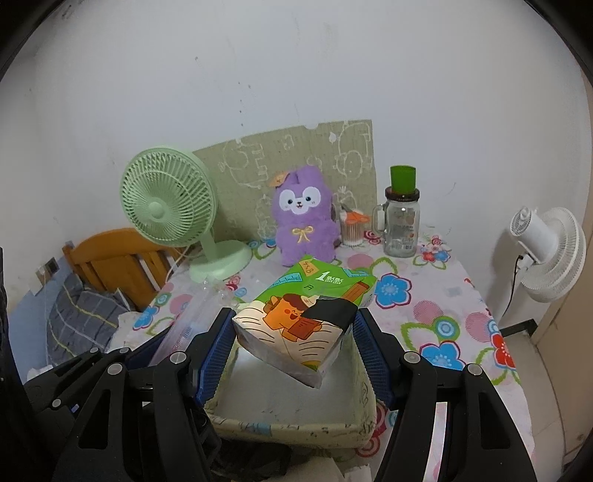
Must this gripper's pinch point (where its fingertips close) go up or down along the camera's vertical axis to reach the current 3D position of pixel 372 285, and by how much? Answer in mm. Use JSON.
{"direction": "up", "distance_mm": 19}

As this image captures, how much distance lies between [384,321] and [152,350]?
0.32 meters

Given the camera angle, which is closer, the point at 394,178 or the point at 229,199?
the point at 394,178

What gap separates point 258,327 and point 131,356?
86 millimetres

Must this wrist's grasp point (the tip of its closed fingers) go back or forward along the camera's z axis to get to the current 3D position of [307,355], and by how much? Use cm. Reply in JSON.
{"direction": "back", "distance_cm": 4.0}

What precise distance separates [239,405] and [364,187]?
0.53 meters

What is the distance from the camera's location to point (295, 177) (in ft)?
1.68

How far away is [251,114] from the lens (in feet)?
1.54

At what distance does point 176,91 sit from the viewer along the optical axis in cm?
43.2

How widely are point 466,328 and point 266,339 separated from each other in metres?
0.34

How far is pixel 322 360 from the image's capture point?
0.284 feet

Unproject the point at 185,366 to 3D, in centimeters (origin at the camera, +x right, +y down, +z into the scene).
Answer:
(-4.0, 4.1, 6.9)

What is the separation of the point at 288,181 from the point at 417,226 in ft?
0.99

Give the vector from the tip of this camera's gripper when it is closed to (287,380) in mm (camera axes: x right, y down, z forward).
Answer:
(-11, 132, 142)

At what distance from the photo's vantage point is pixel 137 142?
0.51 m

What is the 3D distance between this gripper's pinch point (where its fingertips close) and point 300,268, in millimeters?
30

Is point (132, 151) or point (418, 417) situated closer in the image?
point (418, 417)

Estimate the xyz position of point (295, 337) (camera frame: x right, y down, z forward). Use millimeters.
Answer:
(0, 37, 98)

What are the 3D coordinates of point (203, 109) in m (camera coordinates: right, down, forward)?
(-0.233, -0.368, 0.465)

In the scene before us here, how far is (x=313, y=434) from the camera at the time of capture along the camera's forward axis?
0.14 meters

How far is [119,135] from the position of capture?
498mm

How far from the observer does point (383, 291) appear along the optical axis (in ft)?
1.27

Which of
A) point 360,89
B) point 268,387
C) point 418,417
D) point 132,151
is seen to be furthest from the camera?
point 132,151

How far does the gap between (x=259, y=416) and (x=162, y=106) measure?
0.73 m

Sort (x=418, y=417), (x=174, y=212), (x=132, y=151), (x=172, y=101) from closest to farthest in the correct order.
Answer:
(x=418, y=417) → (x=174, y=212) → (x=172, y=101) → (x=132, y=151)

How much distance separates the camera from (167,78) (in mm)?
408
